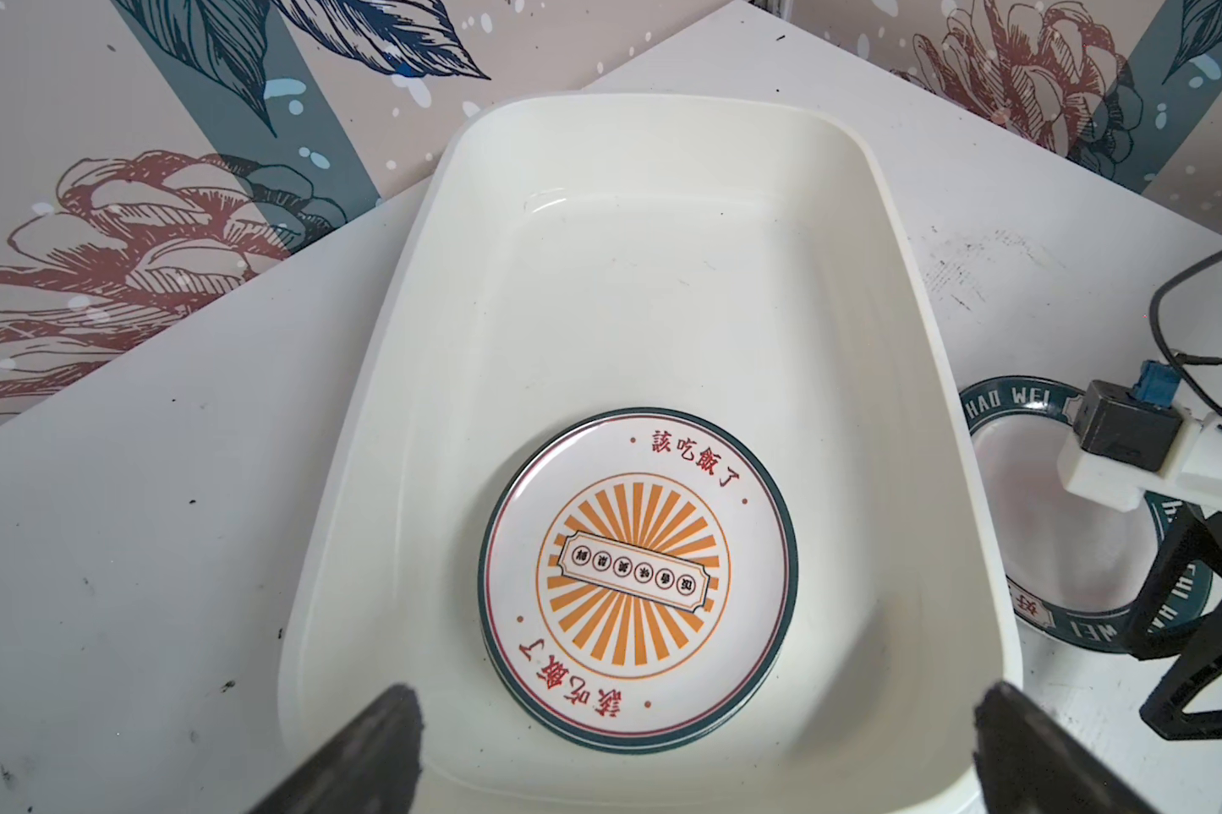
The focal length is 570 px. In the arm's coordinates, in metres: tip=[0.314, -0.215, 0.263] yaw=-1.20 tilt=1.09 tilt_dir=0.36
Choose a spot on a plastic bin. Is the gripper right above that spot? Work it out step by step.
Plastic bin: at (661, 309)
Spot straight below the gripper: (676, 789)
Error right in the image ≈ -0.015 m
Error up in the image ≈ 0.299 m
Image right, in the arm's axes = (cos(yaw), sin(yaw)) = (cos(-1.20), sin(-1.20)) = (0.362, -0.932)
Image up, in the arm's axes = (-sin(yaw), cos(yaw)) = (0.932, 0.362)
Move = error right × image right + error up × image up = -0.015 × (0.362, -0.932) + 0.299 × (0.932, 0.362) = (0.273, 0.122) m
Target = tip + move = (0.314, -0.215) + (0.273, 0.122) = (0.587, -0.093) m
Length of the move = √(0.273² + 0.122²) = 0.299 m
Lined up (within 0.02 m)? 0.299 ≥ 0.02, so no
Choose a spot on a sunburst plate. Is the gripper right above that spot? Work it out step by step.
Sunburst plate: at (636, 574)
Spot straight below the gripper: (676, 789)
Error right in the image ≈ -0.024 m
Error up in the image ≈ 0.096 m
Image right, in the arm's axes = (cos(yaw), sin(yaw)) = (cos(-1.20), sin(-1.20)) = (0.362, -0.932)
Image up, in the arm's axes = (-sin(yaw), cos(yaw)) = (0.932, 0.362)
Move = error right × image right + error up × image up = -0.024 × (0.362, -0.932) + 0.096 × (0.932, 0.362) = (0.081, 0.057) m
Target = tip + move = (0.314, -0.215) + (0.081, 0.057) = (0.395, -0.158) m
Length of the move = √(0.081² + 0.057²) = 0.099 m
Lined up (within 0.02 m)? 0.099 ≥ 0.02, so no
